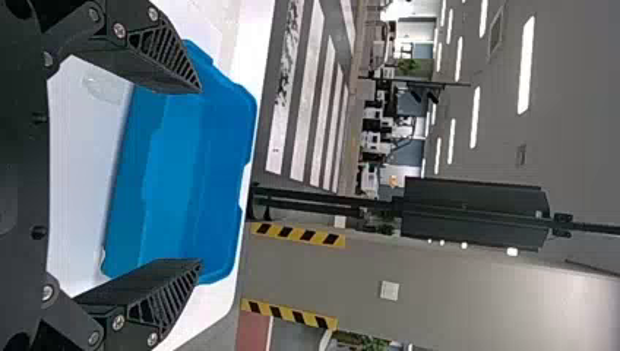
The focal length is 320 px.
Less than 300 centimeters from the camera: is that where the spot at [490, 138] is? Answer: nope
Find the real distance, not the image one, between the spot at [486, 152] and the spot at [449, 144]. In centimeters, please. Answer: 284.5 centimeters
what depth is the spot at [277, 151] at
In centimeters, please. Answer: 309.2 centimeters
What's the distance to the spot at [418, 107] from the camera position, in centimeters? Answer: 846.6 centimeters
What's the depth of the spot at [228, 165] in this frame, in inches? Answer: 22.6 inches
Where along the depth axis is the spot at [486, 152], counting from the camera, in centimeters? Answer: 555.2 centimeters
